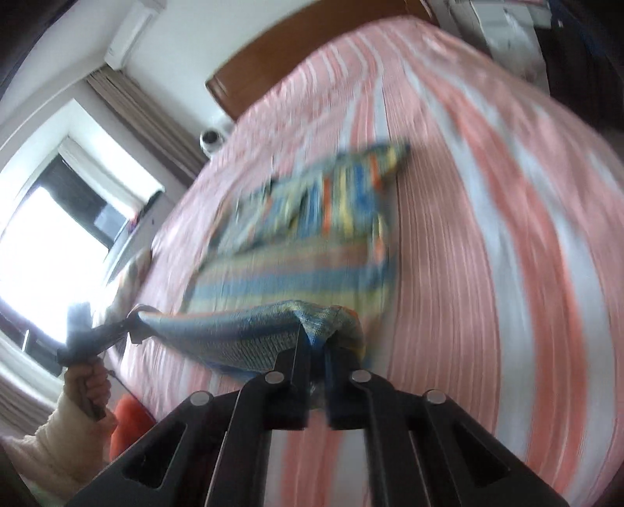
nearer to lens (pixel 239,262 / pixel 247,174) ... pixel 239,262
Distance (pixel 449,240, pixel 172,239) (millimeters) ... 861
pixel 449,240 depth (from camera) (millimeters) ... 204
